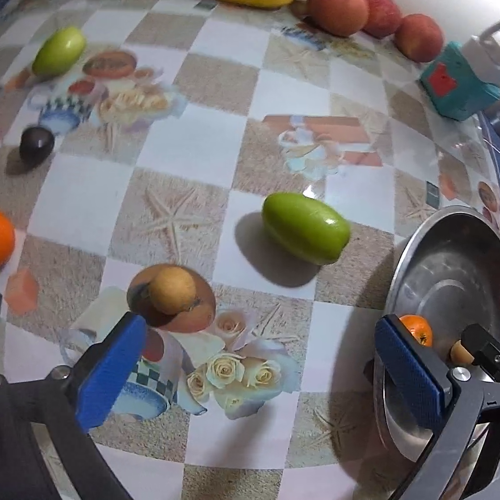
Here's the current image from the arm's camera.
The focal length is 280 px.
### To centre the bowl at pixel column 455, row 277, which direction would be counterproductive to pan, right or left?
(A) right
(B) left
(B)

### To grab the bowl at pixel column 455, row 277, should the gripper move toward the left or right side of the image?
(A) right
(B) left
(A)

